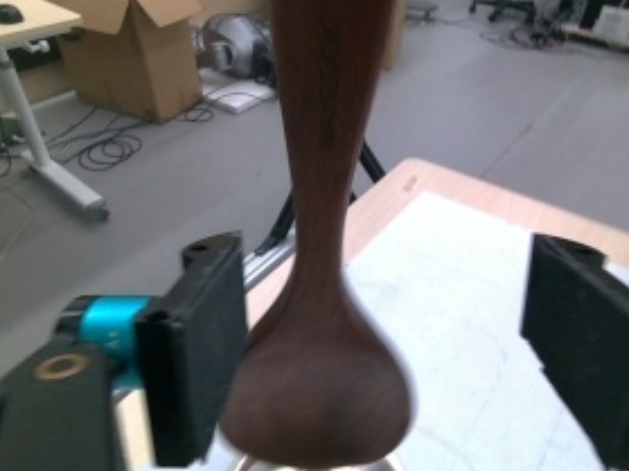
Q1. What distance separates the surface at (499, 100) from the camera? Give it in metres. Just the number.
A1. 2.388

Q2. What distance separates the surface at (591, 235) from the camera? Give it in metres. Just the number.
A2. 0.631

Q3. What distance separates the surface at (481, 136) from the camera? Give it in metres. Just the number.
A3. 2.098

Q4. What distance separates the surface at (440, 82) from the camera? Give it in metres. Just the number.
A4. 2.545

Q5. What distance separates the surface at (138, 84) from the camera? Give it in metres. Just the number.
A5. 2.099

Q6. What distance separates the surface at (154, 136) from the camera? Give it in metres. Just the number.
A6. 2.105

